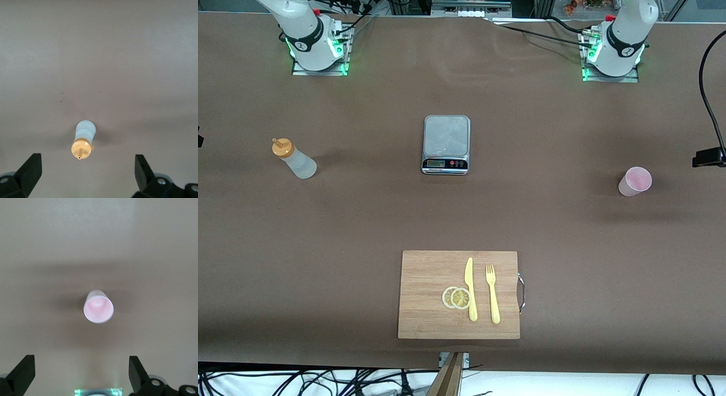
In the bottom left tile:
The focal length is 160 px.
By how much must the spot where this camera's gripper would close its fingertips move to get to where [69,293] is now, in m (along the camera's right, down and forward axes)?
(-0.071, -0.074, 0.313)

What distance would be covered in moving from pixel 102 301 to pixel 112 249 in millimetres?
150

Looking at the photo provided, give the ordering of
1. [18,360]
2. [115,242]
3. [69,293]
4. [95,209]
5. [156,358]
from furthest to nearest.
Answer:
[156,358] → [18,360] → [69,293] → [115,242] → [95,209]

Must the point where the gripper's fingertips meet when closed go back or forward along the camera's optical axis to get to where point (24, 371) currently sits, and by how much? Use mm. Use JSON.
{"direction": "back", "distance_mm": 39}

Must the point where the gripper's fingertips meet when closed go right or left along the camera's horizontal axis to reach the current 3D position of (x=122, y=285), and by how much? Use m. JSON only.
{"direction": "right", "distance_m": 0.087}

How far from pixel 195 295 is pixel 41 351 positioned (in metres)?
0.545

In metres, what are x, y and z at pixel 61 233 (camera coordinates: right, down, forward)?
(-0.096, -0.165, 0.412)

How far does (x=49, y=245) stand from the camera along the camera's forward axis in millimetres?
420

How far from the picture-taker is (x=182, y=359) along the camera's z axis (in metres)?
0.619

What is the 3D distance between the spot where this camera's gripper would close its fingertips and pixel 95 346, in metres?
0.412

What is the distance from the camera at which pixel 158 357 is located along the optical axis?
0.604 m

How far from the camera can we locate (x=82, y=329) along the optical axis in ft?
1.732

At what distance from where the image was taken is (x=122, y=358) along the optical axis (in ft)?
1.944

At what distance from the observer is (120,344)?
22.27 inches

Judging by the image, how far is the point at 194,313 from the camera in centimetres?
54.3

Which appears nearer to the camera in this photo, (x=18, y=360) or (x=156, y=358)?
(x=18, y=360)

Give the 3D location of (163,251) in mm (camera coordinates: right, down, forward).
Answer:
(180, -127, 455)

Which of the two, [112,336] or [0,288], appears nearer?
[0,288]

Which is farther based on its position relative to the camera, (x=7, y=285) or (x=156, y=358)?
(x=156, y=358)

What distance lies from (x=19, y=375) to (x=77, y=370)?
1.730 ft

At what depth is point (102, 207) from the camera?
399mm

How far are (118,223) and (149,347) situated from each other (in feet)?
1.406

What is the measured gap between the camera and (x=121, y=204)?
1.315 ft

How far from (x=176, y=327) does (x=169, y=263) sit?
0.759 feet

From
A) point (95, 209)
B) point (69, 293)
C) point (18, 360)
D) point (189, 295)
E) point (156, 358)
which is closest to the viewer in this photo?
point (95, 209)

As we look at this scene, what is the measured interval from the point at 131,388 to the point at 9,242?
68.9cm

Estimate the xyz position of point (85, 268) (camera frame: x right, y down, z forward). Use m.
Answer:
(-0.039, -0.081, 0.452)
